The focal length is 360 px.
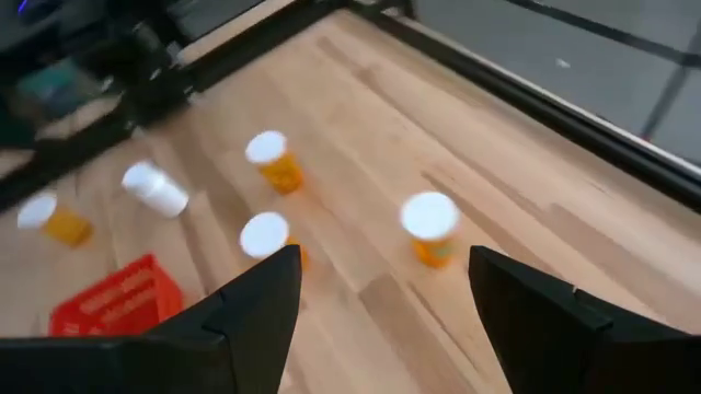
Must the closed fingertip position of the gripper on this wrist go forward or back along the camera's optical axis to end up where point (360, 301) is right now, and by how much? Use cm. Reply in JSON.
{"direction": "forward", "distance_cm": 22.4}

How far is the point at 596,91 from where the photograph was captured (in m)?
1.519

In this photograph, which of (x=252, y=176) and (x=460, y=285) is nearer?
(x=460, y=285)

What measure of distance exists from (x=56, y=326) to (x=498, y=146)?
44.0 cm

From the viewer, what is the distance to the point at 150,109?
22.86 inches

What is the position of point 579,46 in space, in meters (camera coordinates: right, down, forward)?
(1.071, -0.727, 1.691)

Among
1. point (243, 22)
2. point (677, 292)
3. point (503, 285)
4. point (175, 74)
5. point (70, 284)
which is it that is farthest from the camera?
point (243, 22)

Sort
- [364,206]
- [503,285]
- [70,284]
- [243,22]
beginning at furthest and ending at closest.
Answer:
[243,22]
[70,284]
[364,206]
[503,285]

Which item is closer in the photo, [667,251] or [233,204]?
[667,251]

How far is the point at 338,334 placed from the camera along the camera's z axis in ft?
1.054

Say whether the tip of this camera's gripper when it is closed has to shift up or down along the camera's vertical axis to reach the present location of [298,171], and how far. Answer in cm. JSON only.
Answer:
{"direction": "up", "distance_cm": 5.0}

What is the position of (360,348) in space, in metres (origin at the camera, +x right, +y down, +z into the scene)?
(0.003, 0.132, 0.309)

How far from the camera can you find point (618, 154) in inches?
13.32

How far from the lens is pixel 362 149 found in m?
0.440

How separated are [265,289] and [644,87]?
191.2cm

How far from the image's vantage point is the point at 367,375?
29.6cm

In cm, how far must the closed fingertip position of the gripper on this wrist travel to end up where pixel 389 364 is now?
22.4

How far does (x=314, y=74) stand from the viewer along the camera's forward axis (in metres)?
0.554

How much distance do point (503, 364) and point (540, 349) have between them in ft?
0.062

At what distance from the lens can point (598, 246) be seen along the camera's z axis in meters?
0.305

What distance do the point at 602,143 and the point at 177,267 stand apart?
47.4 centimetres

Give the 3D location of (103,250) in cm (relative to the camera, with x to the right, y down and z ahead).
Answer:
(-33.0, 6.8, 45.5)

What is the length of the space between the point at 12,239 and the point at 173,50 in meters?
0.426

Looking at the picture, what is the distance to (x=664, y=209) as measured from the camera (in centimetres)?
30.8

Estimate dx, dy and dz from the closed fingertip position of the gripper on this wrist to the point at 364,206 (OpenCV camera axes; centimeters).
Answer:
(-0.3, -0.9, 28.3)

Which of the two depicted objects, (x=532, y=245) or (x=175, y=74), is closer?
(x=532, y=245)

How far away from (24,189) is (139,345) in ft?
2.399
